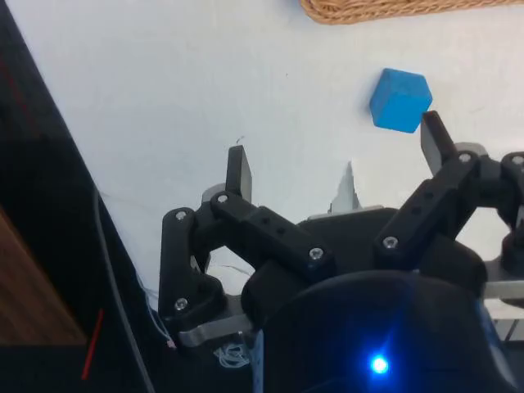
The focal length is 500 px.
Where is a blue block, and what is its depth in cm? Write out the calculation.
Position in the image: (399, 100)
Opposite edges: (394, 130), (406, 71)
Size in pixels = sqrt((406 - 394)^2 + (130 - 71)^2) = 60 px
Physical size: about 6.9 cm
Depth = focal length * physical size / size in pixels = 500 * 6.9 / 60 = 57.5 cm
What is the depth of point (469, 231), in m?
0.780
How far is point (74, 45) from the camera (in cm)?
57.1
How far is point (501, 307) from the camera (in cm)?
92.4
